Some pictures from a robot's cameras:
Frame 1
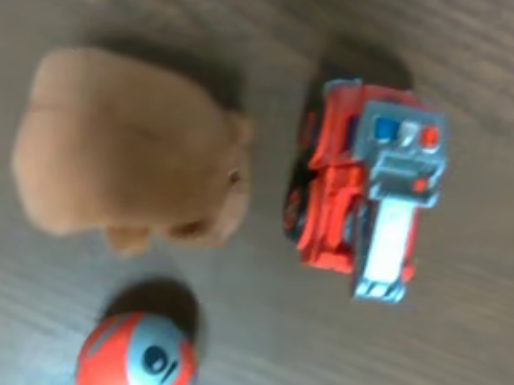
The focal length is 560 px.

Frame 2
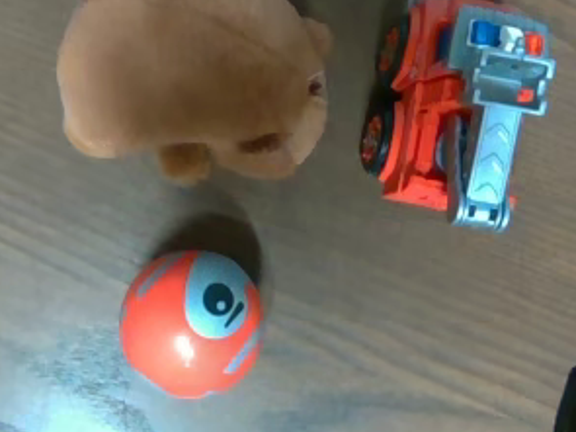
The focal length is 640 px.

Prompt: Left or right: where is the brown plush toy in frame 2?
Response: left

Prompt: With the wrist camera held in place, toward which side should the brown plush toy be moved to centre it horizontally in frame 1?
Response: right

